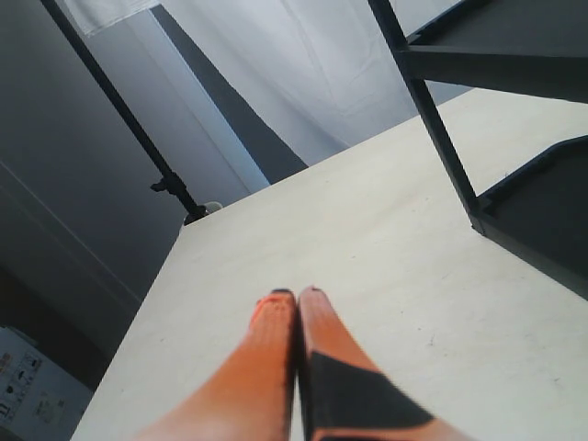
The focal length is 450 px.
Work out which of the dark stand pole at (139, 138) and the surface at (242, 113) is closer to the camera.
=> the dark stand pole at (139, 138)
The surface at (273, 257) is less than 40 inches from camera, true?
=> yep
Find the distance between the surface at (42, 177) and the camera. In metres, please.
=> 1.277 metres
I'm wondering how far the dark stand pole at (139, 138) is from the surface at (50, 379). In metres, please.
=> 0.764 metres
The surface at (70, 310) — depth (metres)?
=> 1.461 metres
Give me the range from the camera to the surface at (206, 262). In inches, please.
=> 26.7 inches
